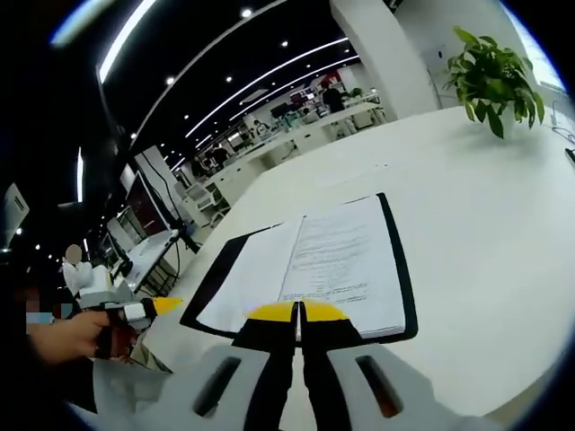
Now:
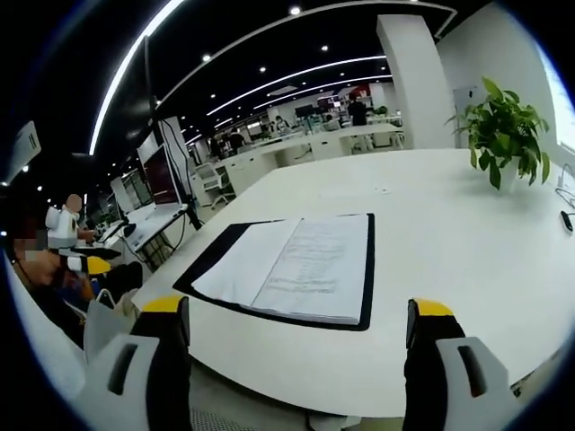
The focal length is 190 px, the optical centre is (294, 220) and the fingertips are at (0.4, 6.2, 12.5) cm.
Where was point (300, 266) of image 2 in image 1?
[315, 273]
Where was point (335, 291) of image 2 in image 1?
[367, 296]
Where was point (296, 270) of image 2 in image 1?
[311, 280]
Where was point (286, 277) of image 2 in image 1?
[302, 291]
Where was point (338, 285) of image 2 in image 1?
[368, 288]
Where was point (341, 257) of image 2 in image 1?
[361, 251]
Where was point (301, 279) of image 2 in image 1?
[321, 290]
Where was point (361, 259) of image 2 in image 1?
[387, 249]
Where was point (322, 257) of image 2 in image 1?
[339, 256]
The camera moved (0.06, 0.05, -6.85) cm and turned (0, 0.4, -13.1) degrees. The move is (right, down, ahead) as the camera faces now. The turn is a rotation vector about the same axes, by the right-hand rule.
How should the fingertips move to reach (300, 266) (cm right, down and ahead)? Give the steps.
In image 1: (315, 273)
Lens distortion: too large to triangulate
Estimated depth ≈ 36.5 cm
Right of the camera ≈ 1.1 cm
Down from the camera ≈ 9.0 cm
From the fingertips = (right, down, depth) - fingertips = (1.1, 9.0, 36.5) - (0.4, 6.2, 12.5) = (0.7, 2.8, 24.0) cm
Would closing now pinch that exact spot? no
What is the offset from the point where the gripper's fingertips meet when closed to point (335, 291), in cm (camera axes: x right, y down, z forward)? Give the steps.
In image 1: (367, 296)
Lens distortion: too large to triangulate
Estimated depth ≈ 28.4 cm
Right of the camera ≈ 6.5 cm
Down from the camera ≈ 11.3 cm
From the fingertips = (right, down, depth) - fingertips = (6.5, 11.3, 28.4) - (0.4, 6.2, 12.5) = (6.1, 5.1, 15.9) cm
Would closing now pinch that exact spot? no
